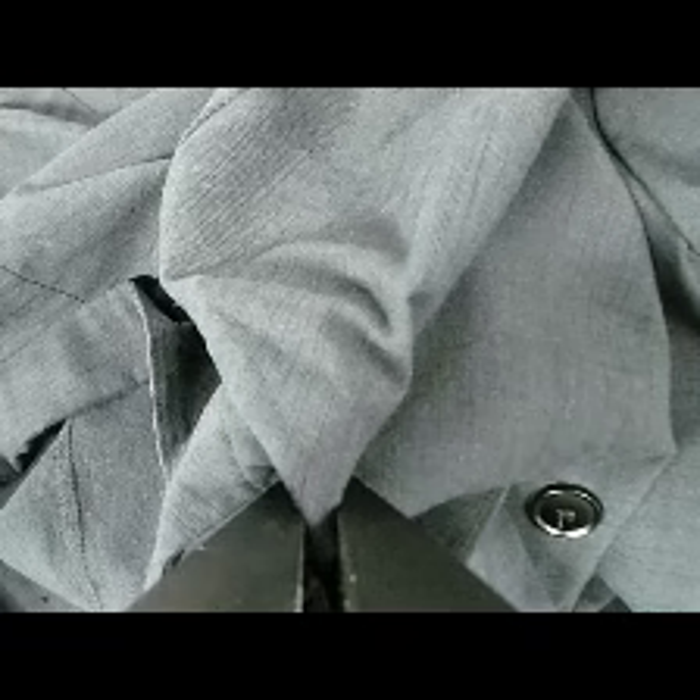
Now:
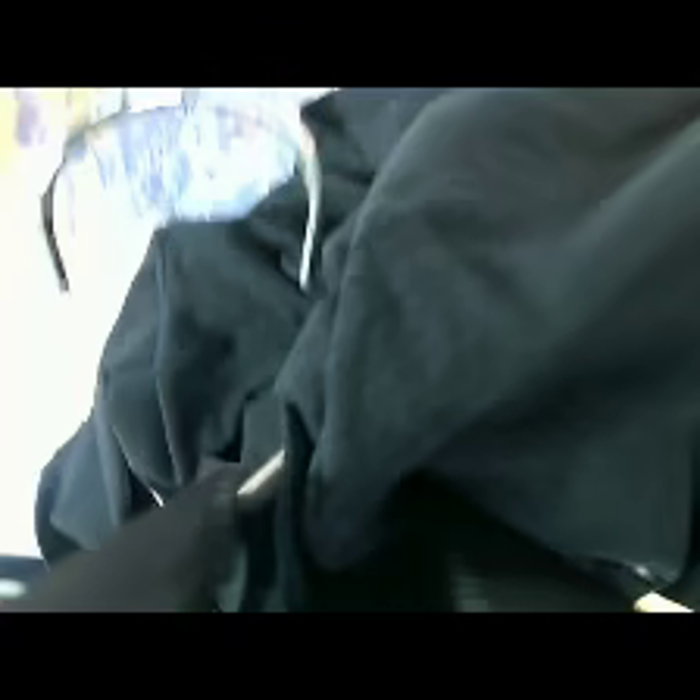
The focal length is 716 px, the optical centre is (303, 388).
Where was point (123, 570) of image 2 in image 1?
on the gripper
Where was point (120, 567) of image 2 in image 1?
on the gripper
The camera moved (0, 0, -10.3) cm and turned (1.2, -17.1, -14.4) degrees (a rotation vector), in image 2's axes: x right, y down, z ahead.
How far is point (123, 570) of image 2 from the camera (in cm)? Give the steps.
Same point in image 1: it moves with the camera, so can't triangulate
Estimated depth ≈ 10.9 cm
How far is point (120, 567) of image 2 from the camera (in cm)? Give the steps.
Same point in image 1: it moves with the camera, so can't triangulate
Estimated depth ≈ 10.9 cm
